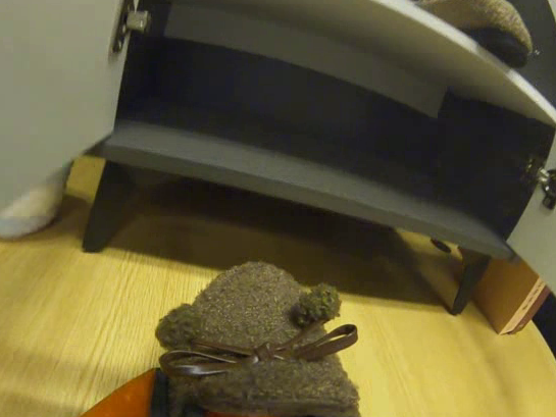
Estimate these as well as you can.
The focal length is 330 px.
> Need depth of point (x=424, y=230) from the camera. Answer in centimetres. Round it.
It's roughly 28 centimetres from the lens.
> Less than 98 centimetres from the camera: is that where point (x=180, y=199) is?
Yes
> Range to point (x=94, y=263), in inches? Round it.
About 10 inches from the camera.
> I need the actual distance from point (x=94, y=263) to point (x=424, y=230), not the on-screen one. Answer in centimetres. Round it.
Looks like 31 centimetres.
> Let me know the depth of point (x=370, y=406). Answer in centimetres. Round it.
23 centimetres.
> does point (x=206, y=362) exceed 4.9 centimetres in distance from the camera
Yes
